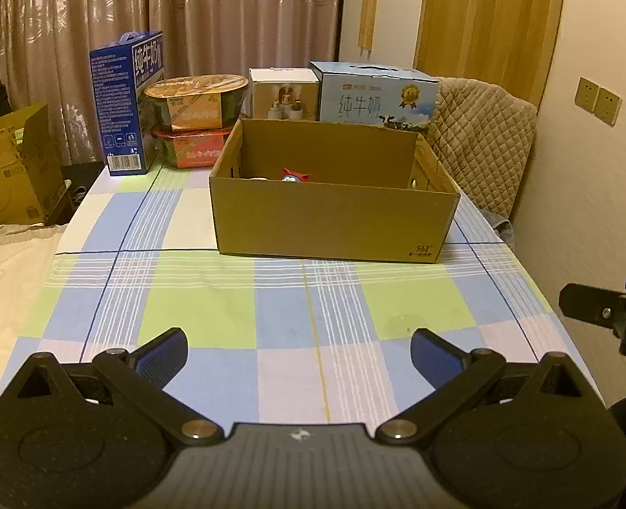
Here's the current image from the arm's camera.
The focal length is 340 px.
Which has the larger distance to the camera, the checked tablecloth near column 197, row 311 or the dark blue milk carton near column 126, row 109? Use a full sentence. Depth comparison of the checked tablecloth near column 197, row 311 and the dark blue milk carton near column 126, row 109: the farther is the dark blue milk carton.
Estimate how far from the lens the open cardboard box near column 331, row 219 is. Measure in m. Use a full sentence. From the viewpoint of this photo, the open cardboard box near column 331, row 219 is 0.446 m away.
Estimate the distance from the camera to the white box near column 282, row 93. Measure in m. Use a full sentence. The distance between the lens and the white box near column 282, row 93 is 0.610 m.
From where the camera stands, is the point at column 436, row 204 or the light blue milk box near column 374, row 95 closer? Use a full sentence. Between the light blue milk box near column 374, row 95 and the point at column 436, row 204, the nearer to the camera turns out to be the point at column 436, row 204.
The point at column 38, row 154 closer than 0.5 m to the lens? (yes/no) no
